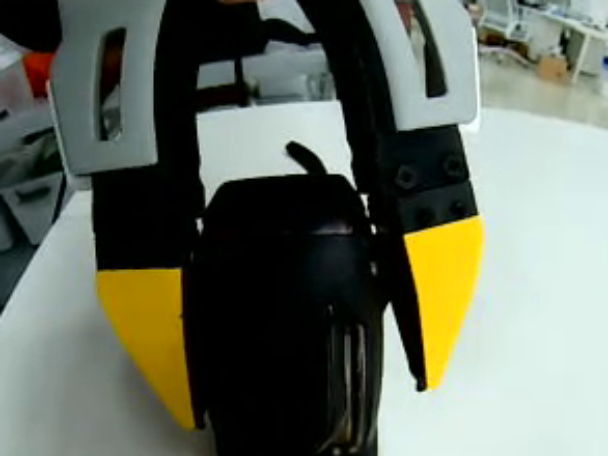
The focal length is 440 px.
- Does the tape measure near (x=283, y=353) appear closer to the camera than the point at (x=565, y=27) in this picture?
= yes
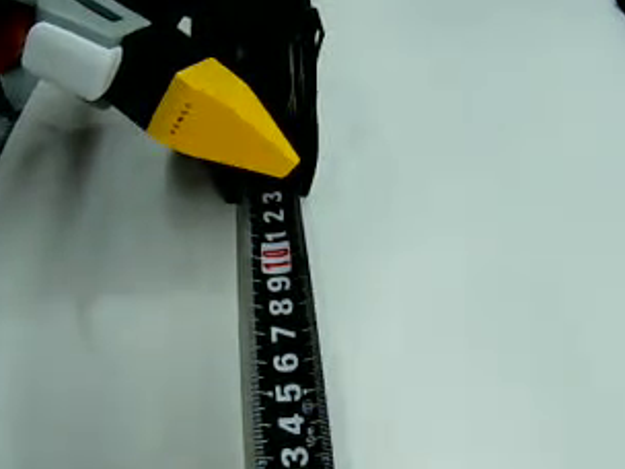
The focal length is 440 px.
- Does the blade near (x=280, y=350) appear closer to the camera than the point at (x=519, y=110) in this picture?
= yes
